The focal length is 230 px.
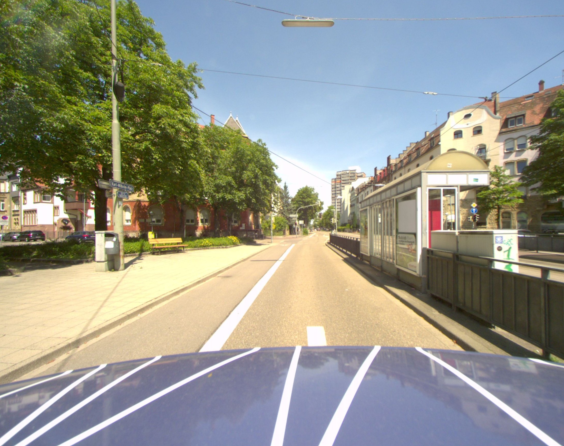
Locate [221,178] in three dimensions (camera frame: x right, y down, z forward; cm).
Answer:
(-513, -385, 2075)

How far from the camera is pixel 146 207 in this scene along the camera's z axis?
104 ft

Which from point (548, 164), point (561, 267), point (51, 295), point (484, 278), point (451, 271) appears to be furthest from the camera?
point (548, 164)

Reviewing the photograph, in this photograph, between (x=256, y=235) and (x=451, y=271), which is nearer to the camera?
(x=451, y=271)

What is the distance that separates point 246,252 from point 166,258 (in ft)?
16.2

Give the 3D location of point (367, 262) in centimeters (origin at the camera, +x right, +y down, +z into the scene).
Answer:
(338, 157, 893)

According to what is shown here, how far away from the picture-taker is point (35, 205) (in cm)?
4442

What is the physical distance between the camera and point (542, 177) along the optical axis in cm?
1786

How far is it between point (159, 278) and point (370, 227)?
7464 mm

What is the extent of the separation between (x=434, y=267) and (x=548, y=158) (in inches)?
959

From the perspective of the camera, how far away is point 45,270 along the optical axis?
9130 mm

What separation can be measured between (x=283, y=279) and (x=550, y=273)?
9.13 meters

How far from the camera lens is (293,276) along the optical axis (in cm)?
805

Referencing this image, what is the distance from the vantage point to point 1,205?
48.5 metres

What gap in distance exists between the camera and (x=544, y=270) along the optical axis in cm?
792

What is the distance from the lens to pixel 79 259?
10330 mm

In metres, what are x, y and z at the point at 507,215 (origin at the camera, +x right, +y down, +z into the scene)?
(32.40, -1.13, 31.17)

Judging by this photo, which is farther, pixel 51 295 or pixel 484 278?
pixel 51 295

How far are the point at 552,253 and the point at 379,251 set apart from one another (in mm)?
10498

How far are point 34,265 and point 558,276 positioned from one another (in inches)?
766

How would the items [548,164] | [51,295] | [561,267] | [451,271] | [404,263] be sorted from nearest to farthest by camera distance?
[451,271], [404,263], [51,295], [561,267], [548,164]

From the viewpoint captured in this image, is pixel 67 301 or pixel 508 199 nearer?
pixel 67 301

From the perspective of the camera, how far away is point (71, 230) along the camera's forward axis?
145 feet
